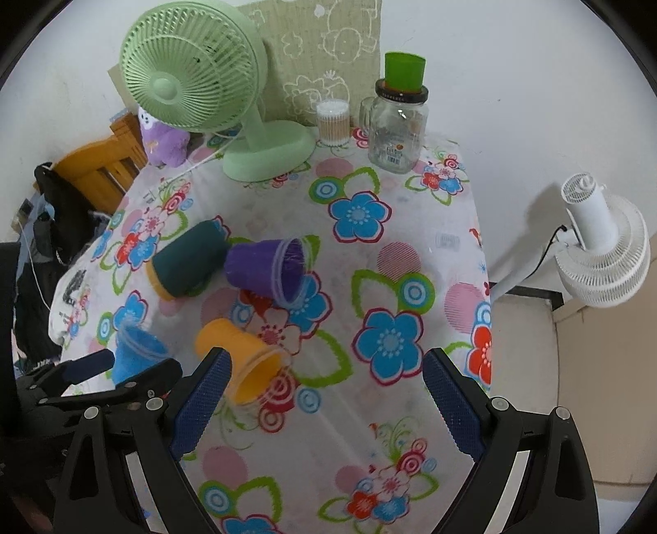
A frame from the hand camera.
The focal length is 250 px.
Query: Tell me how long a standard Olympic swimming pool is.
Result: A standard Olympic swimming pool is 50 metres long.
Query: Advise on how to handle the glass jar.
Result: Grip it gently but securely around the body and keep it upright, since glass can break if dropped or squeezed too hard.
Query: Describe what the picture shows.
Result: Robot gripper arms reach over a table with a colourful floral cloth, holding several plastic cups, a green fan and a glass jar, with a white fan off to the right.
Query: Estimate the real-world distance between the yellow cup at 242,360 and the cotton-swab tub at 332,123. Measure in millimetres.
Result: They're about 380 mm apart.
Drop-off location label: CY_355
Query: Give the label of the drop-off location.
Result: The drop-off location label is CY_355.
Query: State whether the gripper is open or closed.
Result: The gripper is open.
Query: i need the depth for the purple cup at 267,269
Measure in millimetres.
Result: That's 239 mm.
